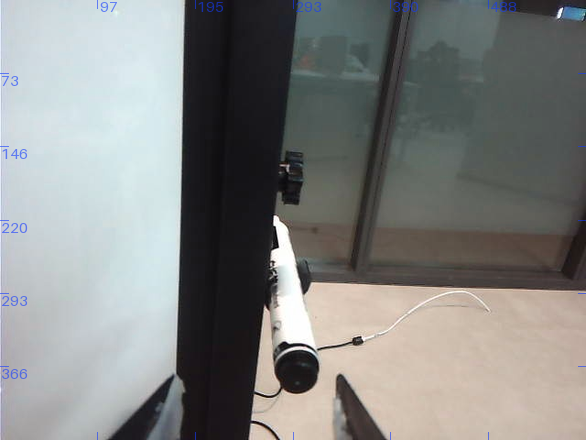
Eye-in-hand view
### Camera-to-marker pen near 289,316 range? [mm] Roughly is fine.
The camera's distance to the marker pen near 289,316 comes out to 154 mm.

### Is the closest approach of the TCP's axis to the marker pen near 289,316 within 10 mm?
no

